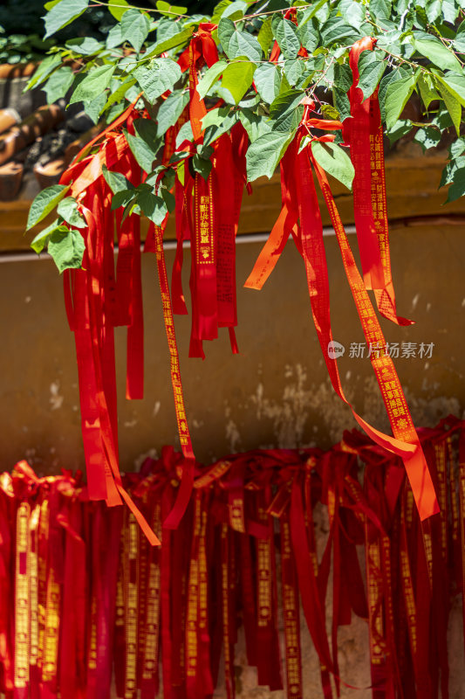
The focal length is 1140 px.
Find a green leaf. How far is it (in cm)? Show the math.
Pixel: (398, 98)
Edges: (386, 125), (409, 75)
Size in pixels = √((409 - 386)² + (125 - 75)²) = 55 px
True size ≈ 12.0 cm
Distance from the camera = focal length × true size / size in pixels = 1140 × 12.0 / 55 = 248.7 cm
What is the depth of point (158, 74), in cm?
269.2
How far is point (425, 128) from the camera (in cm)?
300.9
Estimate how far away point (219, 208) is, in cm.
276.7
